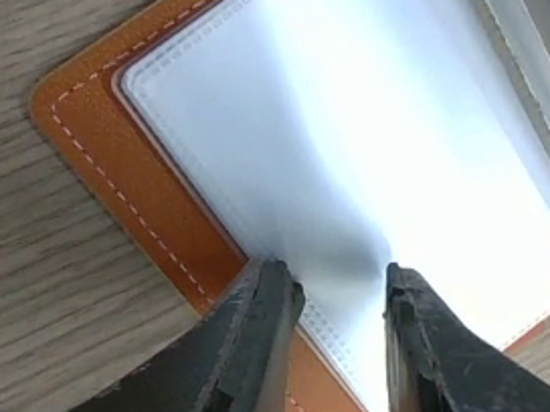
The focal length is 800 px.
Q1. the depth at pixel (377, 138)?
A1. 14.8 centimeters.

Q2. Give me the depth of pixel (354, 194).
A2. 15.0 centimeters.

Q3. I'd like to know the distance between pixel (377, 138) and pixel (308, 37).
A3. 2.3 centimeters.

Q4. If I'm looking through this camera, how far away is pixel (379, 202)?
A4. 15.2 centimeters.

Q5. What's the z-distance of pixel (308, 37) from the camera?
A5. 13.9 centimeters.

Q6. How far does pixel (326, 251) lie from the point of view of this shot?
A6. 15.2 centimeters.

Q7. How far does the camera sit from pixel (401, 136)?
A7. 14.9 centimeters.

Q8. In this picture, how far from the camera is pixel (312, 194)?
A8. 14.8 centimeters.

